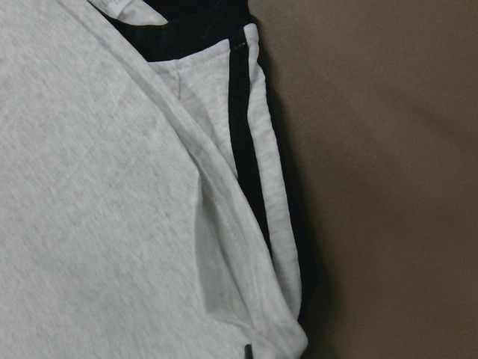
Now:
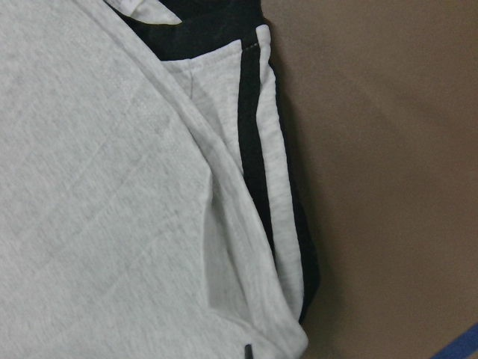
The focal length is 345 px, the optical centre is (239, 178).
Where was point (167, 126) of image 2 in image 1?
[154, 127]
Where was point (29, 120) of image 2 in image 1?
[15, 125]
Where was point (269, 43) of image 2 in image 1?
[257, 42]
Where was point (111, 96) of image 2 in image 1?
[99, 99]
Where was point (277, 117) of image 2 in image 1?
[268, 116]
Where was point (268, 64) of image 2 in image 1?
[257, 63]
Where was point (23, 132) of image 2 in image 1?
[9, 137]
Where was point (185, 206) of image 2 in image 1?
[174, 209]
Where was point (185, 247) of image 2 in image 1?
[175, 252]
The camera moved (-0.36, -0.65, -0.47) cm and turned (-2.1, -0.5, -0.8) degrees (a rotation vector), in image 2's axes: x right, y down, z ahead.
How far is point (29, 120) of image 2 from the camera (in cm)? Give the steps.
In image 1: (15, 125)
Lens distortion: small
With the camera's turn undone = (15, 125) rotated by (2.1, 0.5, 0.8) degrees = (19, 109)
Shift in y = 109 − 120 = -11 px
Pixels from centre = 109 − 178 = -69 px
Depth = (focal length × move down − pixels from centre × move ahead) ÷ shift = (345 × (-0.65) − (-69) × (-0.47)) ÷ (-11) = (-224.25 − 32.43) ÷ (-11) = -256.68 ÷ (-11) = 23.3 cm
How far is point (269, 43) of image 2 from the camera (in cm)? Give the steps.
In image 1: (257, 42)
Lens distortion: small
With the camera's turn undone = (257, 42) rotated by (2.1, 0.5, 0.8) degrees = (262, 27)
Shift in y = 27 − 43 = -16 px
Pixels from centre = 27 − 178 = -151 px
Depth = (focal length × move down − pixels from centre × move ahead) ÷ shift = (345 × (-0.65) − (-151) × (-0.47)) ÷ (-16) = (-224.25 − 70.97) ÷ (-16) = -295.22 ÷ (-16) = 18.5 cm
